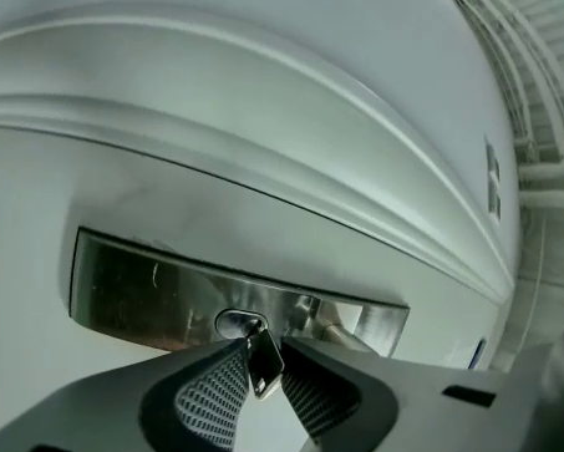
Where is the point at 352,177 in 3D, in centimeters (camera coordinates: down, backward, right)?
(-4.1, -15.5, 6.0)

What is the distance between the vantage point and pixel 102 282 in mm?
87

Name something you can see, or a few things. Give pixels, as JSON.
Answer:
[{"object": "key", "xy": [264, 361]}]

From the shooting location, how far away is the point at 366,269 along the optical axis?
176 millimetres

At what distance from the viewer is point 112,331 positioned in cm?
8.7

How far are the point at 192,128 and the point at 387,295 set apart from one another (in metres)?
0.24

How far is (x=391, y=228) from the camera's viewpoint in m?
0.18

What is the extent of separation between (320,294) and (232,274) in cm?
7.4

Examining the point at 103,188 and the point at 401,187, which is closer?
the point at 103,188

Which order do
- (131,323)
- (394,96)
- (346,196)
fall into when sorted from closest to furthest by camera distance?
1. (131,323)
2. (346,196)
3. (394,96)

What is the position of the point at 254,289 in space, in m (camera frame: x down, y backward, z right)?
(0.043, -0.122, -0.018)

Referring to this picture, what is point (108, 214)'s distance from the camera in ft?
0.32

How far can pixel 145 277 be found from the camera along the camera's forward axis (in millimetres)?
98

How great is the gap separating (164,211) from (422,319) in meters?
0.35

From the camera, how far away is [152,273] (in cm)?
10.0

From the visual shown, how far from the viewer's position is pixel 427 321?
0.24 meters

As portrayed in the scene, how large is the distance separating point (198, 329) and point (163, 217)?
0.264 feet

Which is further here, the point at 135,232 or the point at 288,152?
the point at 288,152
